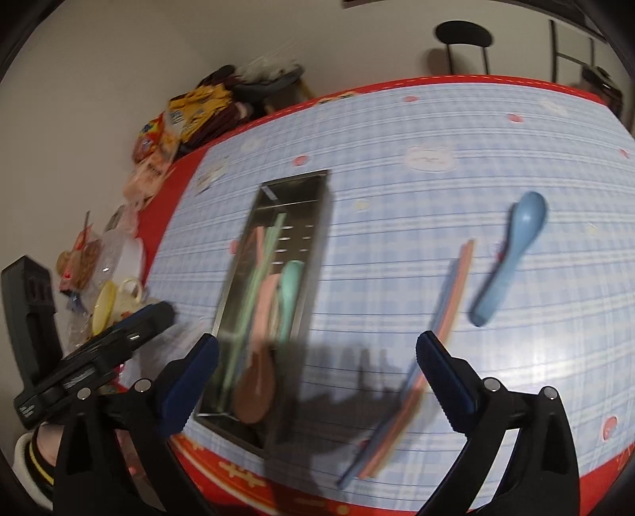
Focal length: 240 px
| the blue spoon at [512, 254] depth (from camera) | 6.3 inches |
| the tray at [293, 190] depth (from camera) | 11.5 inches |
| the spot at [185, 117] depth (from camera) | 28.2 inches |
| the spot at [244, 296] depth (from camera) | 10.3 inches |
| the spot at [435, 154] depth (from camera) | 10.1 inches |
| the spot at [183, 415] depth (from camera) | 2.6 inches |
